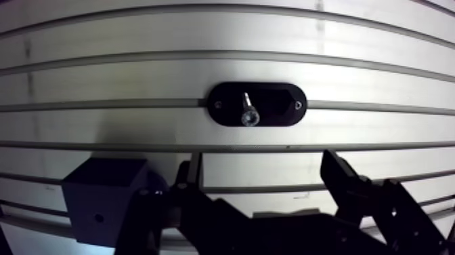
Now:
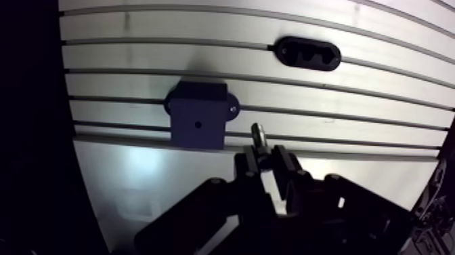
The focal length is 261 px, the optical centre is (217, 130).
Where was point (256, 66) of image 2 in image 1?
[183, 132]
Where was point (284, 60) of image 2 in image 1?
[221, 119]
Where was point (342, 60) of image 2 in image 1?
[309, 107]
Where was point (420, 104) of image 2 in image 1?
[427, 147]
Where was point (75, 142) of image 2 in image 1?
[2, 224]
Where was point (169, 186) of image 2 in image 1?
out of view
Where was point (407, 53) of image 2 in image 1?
[402, 80]
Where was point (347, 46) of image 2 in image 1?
[314, 85]
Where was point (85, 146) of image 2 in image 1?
[12, 229]
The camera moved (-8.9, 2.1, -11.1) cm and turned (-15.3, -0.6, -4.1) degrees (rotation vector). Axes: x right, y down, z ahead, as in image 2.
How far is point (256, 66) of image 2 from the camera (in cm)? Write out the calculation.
Same point in image 1: (183, 132)
Lens distortion: small
Without the rotation = (183, 132) rotated by (15.3, 0.6, 4.1) degrees = (187, 58)
Shift in x = 187 − 256 = -69 px
Pixels from centre = 187 − 217 = -30 px
Depth = (focal length × move right − pixels from centre × move ahead) ÷ shift = (261 × (-8.9) − (-30) × (-11.1)) ÷ (-69) = (-2322.9 − 333) ÷ (-69) = -2655.9 ÷ (-69) = 38.5 cm
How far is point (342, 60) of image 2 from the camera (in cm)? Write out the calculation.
Same point in image 1: (309, 107)
Lens distortion: too large to triangulate
Depth ≈ 37.0 cm
